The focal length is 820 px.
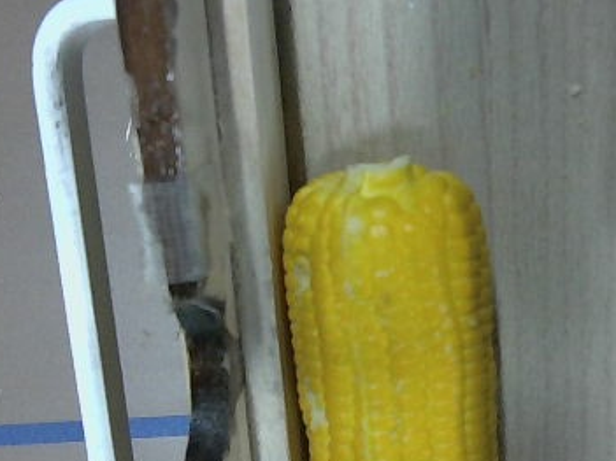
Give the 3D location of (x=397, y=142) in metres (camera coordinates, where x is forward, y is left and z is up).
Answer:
(0.229, -0.025, 0.025)

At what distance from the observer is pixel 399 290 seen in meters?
0.19

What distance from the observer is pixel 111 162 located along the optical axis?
36.0 cm

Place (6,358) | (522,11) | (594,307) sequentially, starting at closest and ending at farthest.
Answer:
(522,11) → (594,307) → (6,358)

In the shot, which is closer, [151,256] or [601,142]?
[151,256]

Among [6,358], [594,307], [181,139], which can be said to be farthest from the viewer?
[6,358]

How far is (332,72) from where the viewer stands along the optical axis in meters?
0.23

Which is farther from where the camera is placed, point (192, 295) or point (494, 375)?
point (494, 375)

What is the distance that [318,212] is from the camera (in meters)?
0.19

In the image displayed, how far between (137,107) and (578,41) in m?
0.12

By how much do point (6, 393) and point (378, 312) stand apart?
10.22 inches

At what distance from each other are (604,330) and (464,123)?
0.07 meters

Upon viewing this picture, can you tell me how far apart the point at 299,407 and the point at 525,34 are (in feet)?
0.38

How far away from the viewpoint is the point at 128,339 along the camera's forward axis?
1.245ft

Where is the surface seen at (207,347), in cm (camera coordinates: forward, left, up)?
(18.7, 2.2, -2.6)

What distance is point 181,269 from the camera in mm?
172

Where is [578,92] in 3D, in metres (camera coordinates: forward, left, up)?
(0.220, -0.074, 0.038)

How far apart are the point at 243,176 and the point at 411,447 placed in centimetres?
7.7

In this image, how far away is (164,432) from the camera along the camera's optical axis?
0.39 metres

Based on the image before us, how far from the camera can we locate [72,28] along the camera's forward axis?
207mm

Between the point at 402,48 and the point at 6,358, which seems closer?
the point at 402,48

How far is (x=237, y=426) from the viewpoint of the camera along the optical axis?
19.5 cm
